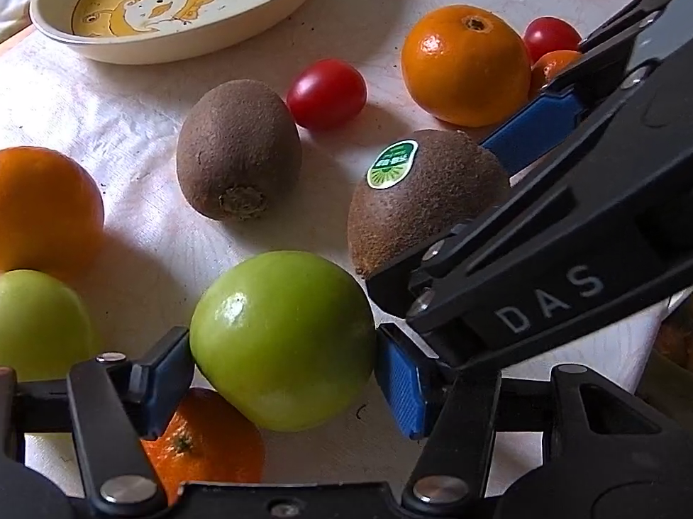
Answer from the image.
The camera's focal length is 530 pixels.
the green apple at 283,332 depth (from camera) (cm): 12.4
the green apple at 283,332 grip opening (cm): 4.7
